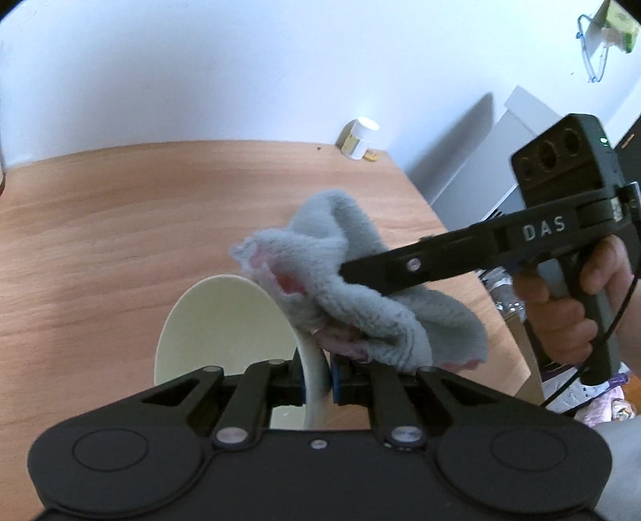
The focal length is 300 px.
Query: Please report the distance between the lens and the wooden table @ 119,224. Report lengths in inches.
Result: approximately 14.3 in
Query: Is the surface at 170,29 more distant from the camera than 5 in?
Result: yes
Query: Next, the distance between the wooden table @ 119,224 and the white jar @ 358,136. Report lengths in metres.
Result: approximately 0.510 m
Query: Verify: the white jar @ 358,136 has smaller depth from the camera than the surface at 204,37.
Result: no
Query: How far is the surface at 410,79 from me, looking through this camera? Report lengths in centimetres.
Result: approximately 51.9 cm
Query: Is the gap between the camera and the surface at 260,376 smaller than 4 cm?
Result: no
